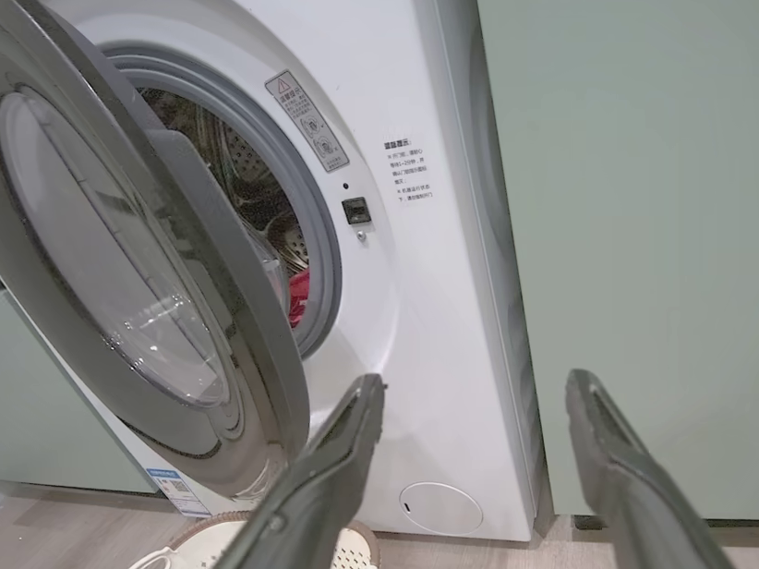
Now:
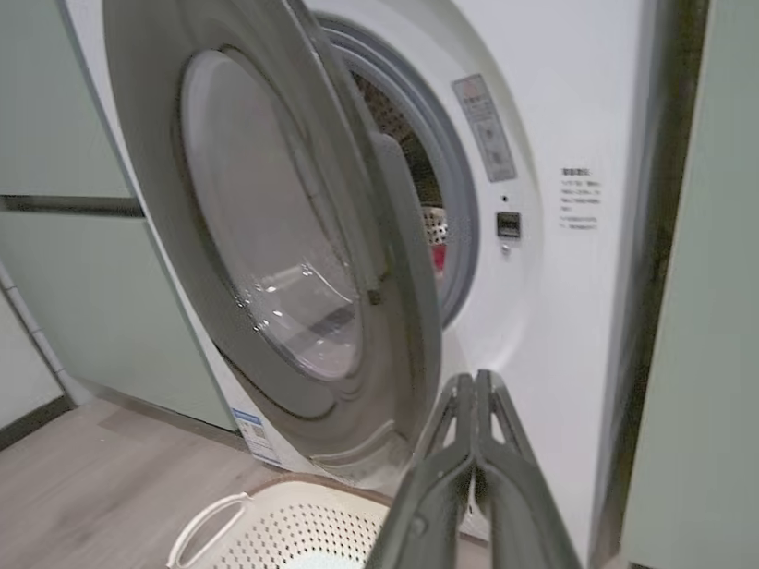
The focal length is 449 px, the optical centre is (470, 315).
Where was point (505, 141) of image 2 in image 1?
[329, 130]
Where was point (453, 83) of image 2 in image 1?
[266, 84]
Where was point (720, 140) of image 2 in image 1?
[513, 89]
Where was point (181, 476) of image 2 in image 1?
[111, 554]
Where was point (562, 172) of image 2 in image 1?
[385, 146]
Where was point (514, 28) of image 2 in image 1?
[303, 18]
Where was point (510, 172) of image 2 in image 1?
[342, 158]
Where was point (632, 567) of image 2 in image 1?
[575, 521]
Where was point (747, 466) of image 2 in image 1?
[632, 390]
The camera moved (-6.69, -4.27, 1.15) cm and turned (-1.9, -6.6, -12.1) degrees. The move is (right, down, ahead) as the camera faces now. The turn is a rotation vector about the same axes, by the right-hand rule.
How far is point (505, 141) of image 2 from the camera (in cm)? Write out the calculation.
Match in image 1: (329, 130)
Lens distortion: small
Without the rotation = (329, 130) rotated by (1.9, 6.6, 12.1) degrees = (425, 97)
Parallax in x = 425 - 505 = -80 px
Pixels from centre = 425 - 470 = -45 px
Depth = (focal length * move right - pixels from centre * move ahead) / parallax = (449 * (-6.69) - (-45) * 1.15) / (-80) = (-3003.81 - (-51.75)) / (-80) = -2952.06 / (-80) = 36.9 cm
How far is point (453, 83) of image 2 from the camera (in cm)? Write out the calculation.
Match in image 1: (266, 84)
Lens distortion: small
Without the rotation = (266, 84) rotated by (1.9, 6.6, 12.1) degrees = (374, 42)
Parallax in x = 374 - 453 = -79 px
Pixels from centre = 374 - 470 = -96 px
Depth = (focal length * move right - pixels from centre * move ahead) / parallax = (449 * (-6.69) - (-96) * 1.15) / (-79) = (-3003.81 - (-110.4)) / (-79) = -2893.41 / (-79) = 36.6 cm
